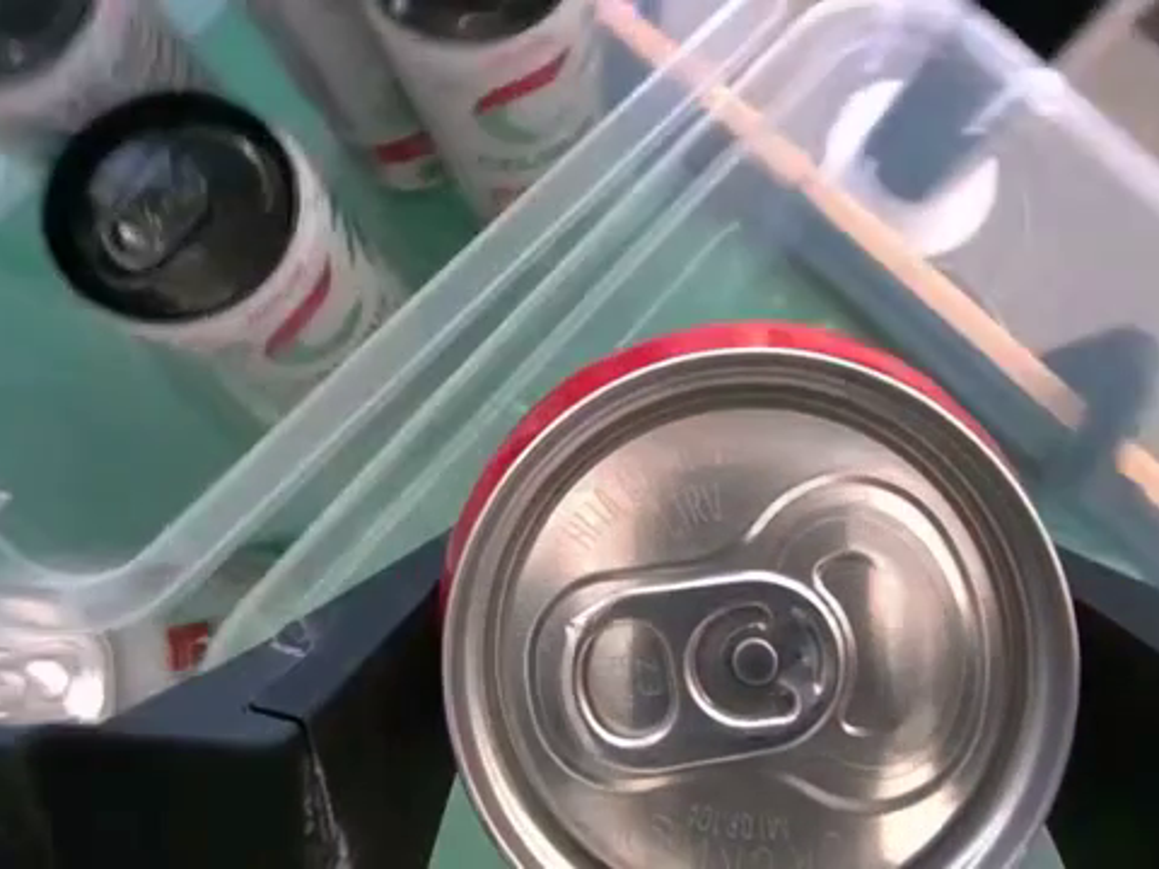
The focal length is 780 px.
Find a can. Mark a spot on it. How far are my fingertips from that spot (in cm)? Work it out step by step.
Where the fingertips would meet: at (741, 567), depth ≈ 10.9 cm
Can: at (759, 665), depth ≈ 7.4 cm
Ahead = object depth - fingertip depth = 7.4 - 10.9 = -3.5 cm
Right of the fingertips ≈ -0.2 cm
Down from the fingertips ≈ 0.3 cm
Straight-line distance = √(ahead² + right² + down²) = √((-3.5)² + (-0.2)² + 0.3²) = 3.5 cm
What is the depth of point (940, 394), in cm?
7.7
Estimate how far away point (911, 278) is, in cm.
32.1
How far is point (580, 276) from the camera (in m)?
0.189
